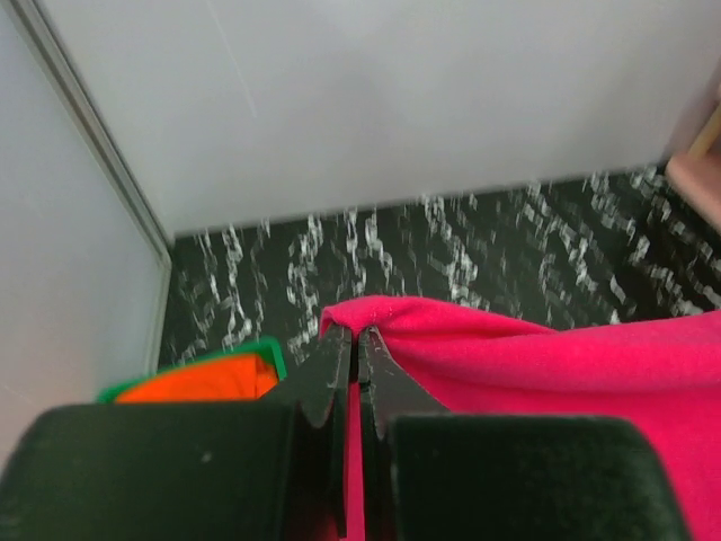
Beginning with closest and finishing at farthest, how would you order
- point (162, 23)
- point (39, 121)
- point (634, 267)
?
1. point (39, 121)
2. point (162, 23)
3. point (634, 267)

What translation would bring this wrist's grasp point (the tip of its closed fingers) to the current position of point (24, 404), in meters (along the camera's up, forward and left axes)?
(-0.112, 0.292, 0.341)

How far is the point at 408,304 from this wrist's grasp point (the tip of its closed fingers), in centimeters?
2.0

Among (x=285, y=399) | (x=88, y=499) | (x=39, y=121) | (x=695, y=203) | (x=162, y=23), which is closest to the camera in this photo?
(x=88, y=499)

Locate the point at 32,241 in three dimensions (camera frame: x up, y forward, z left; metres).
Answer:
(0.037, 0.486, 0.370)

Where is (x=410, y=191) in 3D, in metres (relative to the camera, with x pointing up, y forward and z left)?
(0.165, 0.870, -0.096)

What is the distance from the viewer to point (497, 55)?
684mm

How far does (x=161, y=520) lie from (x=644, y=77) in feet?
3.16

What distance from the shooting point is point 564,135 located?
829 mm

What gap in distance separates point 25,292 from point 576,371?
0.54 m

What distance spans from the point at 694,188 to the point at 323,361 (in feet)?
3.24

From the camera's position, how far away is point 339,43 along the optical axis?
2.054 feet

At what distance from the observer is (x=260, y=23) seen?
0.59 m

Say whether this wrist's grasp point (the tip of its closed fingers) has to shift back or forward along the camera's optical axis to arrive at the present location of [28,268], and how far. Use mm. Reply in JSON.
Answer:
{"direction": "forward", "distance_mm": 325}

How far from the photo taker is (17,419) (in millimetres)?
430

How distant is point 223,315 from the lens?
2.386 feet

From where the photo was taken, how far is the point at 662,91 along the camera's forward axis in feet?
2.59

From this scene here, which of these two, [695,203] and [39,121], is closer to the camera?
[39,121]

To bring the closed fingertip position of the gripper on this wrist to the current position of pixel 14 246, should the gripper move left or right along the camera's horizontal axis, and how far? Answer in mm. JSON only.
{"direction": "left", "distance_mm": 365}

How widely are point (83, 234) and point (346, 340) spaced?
1.986 ft

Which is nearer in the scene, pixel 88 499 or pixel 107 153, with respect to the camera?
pixel 88 499

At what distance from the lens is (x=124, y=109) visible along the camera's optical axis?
0.65 m

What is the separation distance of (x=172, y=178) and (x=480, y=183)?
580 millimetres

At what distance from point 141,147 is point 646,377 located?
745 millimetres

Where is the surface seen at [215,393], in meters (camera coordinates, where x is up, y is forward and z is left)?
(-0.154, 0.564, 0.189)

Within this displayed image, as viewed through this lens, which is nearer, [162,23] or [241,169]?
[162,23]

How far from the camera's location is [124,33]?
56.9 centimetres
